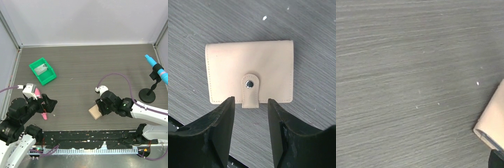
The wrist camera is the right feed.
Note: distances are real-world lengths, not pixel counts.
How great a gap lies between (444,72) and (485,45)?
100 millimetres

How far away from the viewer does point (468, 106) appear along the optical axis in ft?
1.433

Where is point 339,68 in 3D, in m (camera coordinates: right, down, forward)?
(-0.101, -0.018, 0.371)

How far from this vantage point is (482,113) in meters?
0.443

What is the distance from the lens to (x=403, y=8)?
1.468ft

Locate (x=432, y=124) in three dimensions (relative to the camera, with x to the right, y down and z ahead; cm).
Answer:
(1.6, 5.6, 40.1)

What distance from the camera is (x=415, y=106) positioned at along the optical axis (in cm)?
40.0

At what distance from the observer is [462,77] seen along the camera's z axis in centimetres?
45.1

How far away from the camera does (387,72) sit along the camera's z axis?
15.71 inches

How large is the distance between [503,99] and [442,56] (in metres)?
0.117

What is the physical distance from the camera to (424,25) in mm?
453

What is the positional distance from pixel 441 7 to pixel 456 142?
0.211 meters

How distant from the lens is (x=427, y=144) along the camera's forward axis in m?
0.388

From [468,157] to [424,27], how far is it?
19.9 centimetres

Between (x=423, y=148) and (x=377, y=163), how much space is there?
6.6 cm

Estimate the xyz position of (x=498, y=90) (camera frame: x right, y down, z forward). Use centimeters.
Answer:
(12.2, 1.1, 46.9)

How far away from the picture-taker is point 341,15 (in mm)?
399

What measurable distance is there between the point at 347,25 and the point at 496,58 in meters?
0.242
